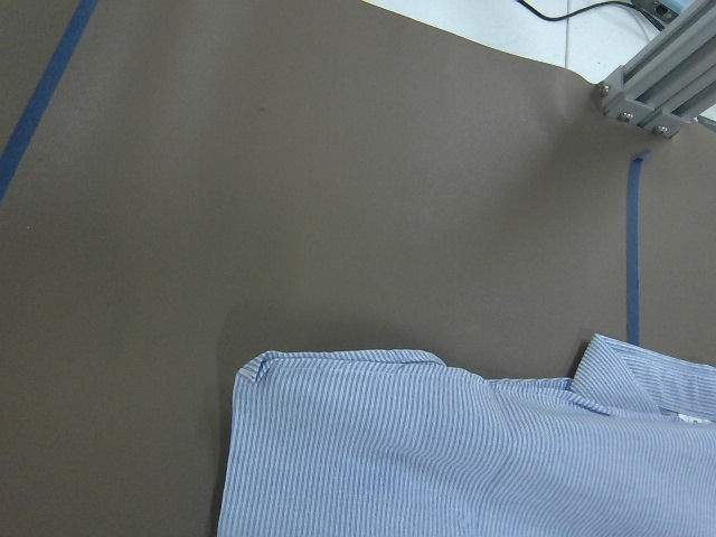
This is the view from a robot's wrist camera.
I want to know how far pixel (412,401) is from pixel (16,455). I need it in m. Just the number.

0.190

Give me the difference in range between pixel (445,198) and pixel (162,198), the first being farther. I need it in m. Just the number.

0.051

Tell me the distance from the viewpoint to pixel (16,455). I need it in m. Just the number.

0.241

Is pixel (115,471) nearer to the camera than pixel (401,281), or the other way round?

pixel (115,471)

Tell me how far into the scene pixel (412,401) sits, measured from the camera. I need it in m. Just the number.

0.269

